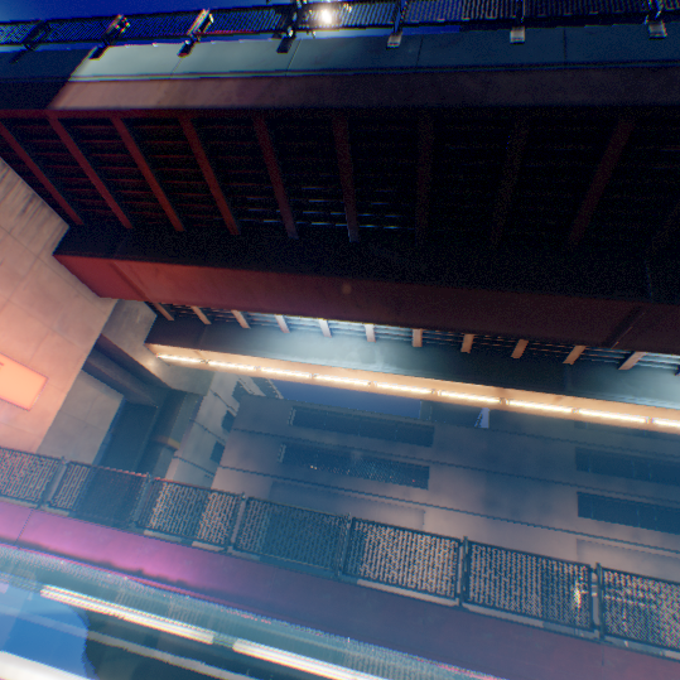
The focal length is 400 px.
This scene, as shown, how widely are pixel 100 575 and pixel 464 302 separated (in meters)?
9.03

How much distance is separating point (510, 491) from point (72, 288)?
26965mm

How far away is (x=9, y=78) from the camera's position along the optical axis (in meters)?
10.9

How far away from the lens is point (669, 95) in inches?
276

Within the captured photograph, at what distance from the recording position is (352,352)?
1556 cm

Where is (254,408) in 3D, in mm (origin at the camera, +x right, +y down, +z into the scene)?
(-6903, 5618, 32668)

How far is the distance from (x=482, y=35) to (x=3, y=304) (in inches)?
533

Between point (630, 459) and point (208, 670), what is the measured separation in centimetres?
3364

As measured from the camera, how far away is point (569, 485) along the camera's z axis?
2625cm

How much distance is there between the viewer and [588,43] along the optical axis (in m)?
8.03

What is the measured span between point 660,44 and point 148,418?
22321mm

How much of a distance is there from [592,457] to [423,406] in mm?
29405

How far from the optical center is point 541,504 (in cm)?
2592

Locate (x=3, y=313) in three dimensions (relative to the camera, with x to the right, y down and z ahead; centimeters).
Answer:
(-918, -68, 1134)

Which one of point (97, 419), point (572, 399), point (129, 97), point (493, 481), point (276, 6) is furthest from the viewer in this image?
point (493, 481)

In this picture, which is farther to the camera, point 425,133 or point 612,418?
point 612,418

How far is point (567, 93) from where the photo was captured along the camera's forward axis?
743 cm

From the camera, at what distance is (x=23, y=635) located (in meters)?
1.88

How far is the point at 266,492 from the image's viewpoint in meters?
29.1

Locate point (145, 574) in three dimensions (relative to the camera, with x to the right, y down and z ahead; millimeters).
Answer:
(-4053, 4930, 8306)

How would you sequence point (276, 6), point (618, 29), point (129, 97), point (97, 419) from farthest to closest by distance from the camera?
point (97, 419) > point (276, 6) > point (129, 97) > point (618, 29)

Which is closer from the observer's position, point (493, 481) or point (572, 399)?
point (572, 399)

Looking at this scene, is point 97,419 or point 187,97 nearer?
point 187,97
